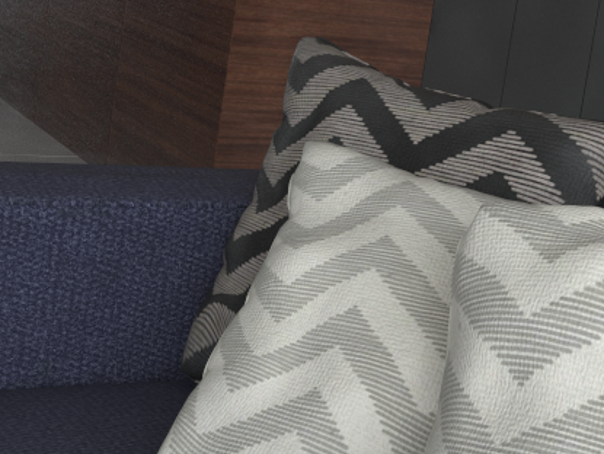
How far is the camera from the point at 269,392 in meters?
1.10

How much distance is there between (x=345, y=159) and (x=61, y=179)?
346mm

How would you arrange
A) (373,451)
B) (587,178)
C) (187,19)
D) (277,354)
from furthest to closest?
(187,19), (587,178), (277,354), (373,451)

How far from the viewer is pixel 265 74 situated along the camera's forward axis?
120 inches

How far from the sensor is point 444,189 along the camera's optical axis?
120 cm

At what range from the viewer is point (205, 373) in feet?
3.80

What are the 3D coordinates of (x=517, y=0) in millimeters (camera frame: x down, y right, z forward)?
(-603, 577, 3395)

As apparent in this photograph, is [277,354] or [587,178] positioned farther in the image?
[587,178]

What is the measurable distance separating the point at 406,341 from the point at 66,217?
1.51 ft

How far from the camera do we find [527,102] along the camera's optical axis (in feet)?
11.5

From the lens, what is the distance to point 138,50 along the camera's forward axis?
3488mm

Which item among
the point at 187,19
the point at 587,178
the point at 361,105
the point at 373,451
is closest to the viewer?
the point at 373,451

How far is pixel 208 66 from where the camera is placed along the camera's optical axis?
309 cm

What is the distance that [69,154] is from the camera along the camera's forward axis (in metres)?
3.90

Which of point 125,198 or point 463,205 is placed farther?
point 125,198

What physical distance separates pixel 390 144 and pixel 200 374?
322 millimetres

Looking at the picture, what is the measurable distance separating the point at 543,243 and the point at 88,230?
0.59 metres

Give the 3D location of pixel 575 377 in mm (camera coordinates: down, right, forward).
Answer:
(100, 185, 893)

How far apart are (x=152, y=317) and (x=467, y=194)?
1.42 ft

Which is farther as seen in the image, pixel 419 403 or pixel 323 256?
pixel 323 256

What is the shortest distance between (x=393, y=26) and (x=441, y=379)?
2.29 m

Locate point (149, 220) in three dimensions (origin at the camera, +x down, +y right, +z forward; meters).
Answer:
(-0.01, -0.17, 1.42)

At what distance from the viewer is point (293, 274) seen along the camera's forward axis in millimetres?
1155
